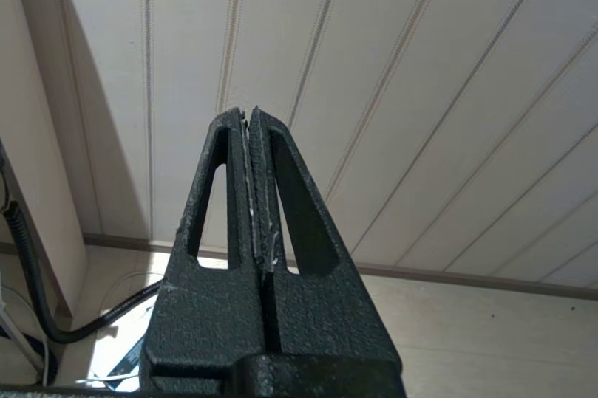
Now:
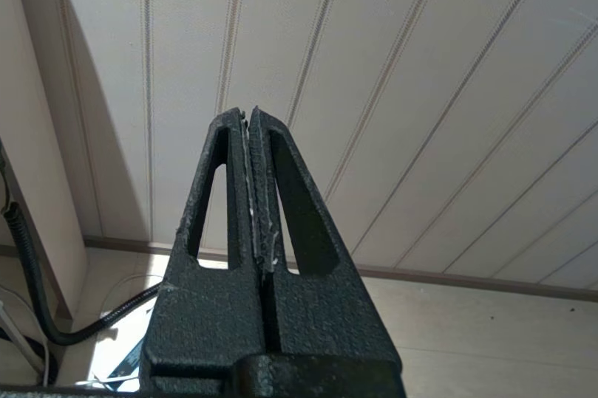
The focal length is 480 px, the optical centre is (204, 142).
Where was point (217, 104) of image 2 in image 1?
[218, 104]
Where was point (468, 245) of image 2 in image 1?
[469, 244]
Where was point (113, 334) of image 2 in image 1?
[113, 331]
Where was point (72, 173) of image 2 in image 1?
[71, 171]
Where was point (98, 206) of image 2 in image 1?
[98, 204]
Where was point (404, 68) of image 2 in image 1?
[407, 66]
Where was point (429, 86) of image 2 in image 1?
[432, 84]
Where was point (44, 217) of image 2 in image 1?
[44, 216]
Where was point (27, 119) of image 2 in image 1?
[27, 118]
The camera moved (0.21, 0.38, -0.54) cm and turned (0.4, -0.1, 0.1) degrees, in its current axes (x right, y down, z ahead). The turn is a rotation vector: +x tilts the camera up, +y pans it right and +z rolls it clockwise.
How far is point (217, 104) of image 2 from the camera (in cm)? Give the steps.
In image 1: (218, 104)
Lens distortion: small
Corrected for the turn = (218, 104) rotated by (-0.4, 0.1, -0.1) degrees = (219, 107)
Disparity in y = 107 - 104 = 3 px, too small to triangulate
Estimated depth: about 84.7 cm
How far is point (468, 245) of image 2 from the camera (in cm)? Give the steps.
In image 1: (469, 244)
Lens distortion: small
Corrected for the turn = (469, 244) rotated by (-0.4, 0.1, -0.1) degrees = (471, 247)
Disparity in x = 471 - 468 = 3 px, too small to triangulate
Estimated depth: about 103.6 cm
